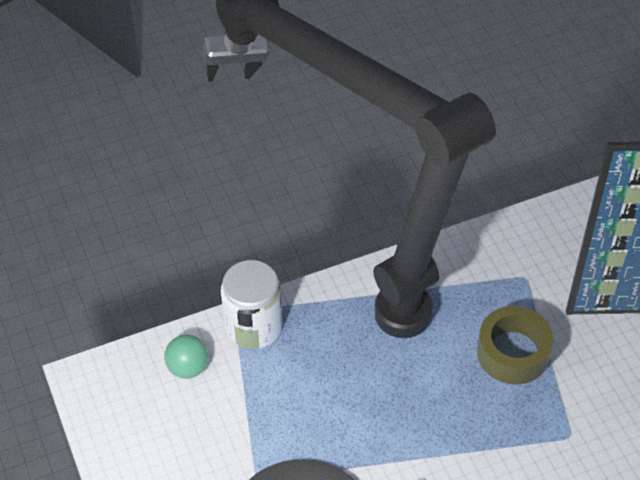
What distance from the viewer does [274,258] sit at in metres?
3.126

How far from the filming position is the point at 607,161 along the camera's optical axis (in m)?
1.760

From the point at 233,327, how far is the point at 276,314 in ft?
0.224

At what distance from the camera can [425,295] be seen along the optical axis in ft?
7.061

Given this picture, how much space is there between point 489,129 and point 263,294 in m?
0.496

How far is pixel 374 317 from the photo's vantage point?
7.120ft

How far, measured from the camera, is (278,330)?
213.2cm

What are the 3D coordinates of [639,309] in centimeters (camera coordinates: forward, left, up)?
(203.3, -46.5, -10.1)

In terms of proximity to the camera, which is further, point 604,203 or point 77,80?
point 77,80

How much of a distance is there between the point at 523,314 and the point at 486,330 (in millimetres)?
65

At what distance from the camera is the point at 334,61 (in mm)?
1895

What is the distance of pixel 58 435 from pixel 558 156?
4.346 ft

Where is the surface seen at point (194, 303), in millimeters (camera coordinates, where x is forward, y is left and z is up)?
(3055, 274, -139)

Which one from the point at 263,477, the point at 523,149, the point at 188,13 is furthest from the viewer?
the point at 188,13

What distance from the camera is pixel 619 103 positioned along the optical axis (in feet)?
11.145

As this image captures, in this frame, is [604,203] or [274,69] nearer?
[604,203]

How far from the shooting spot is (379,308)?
2.138 m
